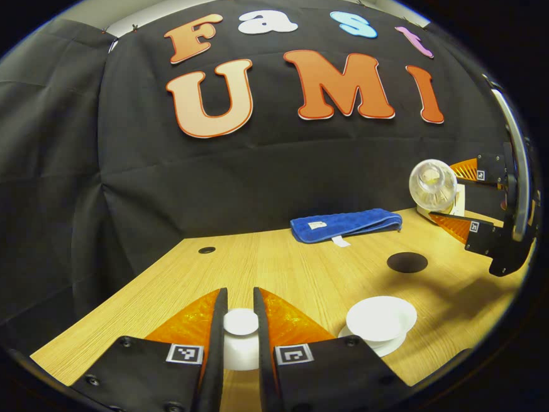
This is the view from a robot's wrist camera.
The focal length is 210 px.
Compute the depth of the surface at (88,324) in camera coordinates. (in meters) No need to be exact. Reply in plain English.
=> The surface at (88,324) sits 0.19 m from the camera.
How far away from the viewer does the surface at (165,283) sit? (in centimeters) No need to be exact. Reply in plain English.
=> The distance from the camera to the surface at (165,283) is 40 cm.
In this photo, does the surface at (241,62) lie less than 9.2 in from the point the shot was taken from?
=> No
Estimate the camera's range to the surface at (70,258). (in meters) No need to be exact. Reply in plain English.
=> The surface at (70,258) has a depth from the camera of 0.37 m.
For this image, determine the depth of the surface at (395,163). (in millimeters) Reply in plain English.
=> The surface at (395,163) lies at roughly 638 mm from the camera.
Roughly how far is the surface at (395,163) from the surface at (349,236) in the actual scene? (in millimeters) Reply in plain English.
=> From the surface at (395,163) to the surface at (349,236) it is 360 mm.
